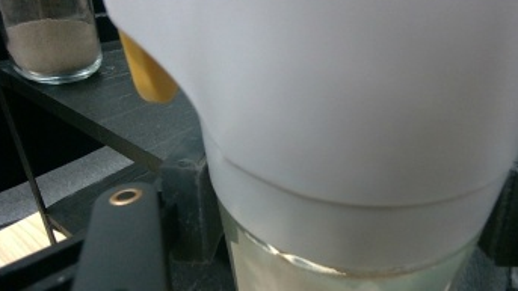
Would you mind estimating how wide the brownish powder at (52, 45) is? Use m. 0.039 m
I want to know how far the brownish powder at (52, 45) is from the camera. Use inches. 9.4 in
